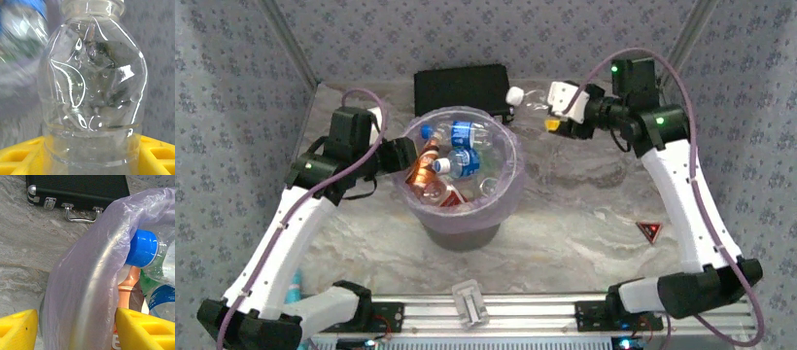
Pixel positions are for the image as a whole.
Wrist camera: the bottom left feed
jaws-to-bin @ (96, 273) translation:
Right by 1.0 cm, then up by 3.4 cm, then back by 0.3 cm.
